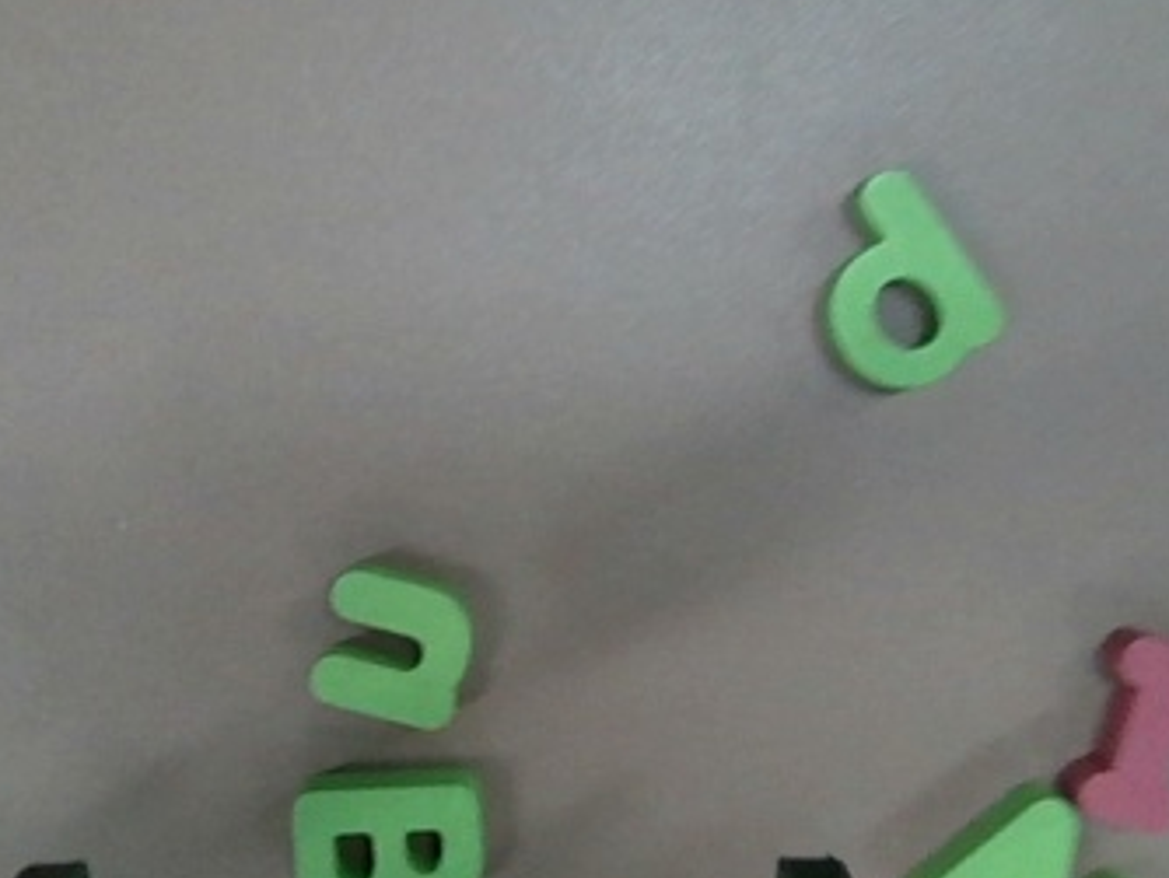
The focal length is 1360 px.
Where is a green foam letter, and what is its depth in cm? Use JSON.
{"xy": [918, 257], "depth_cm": 21.5}
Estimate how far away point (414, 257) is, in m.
0.223
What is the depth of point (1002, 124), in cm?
22.0
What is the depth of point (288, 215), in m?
0.223
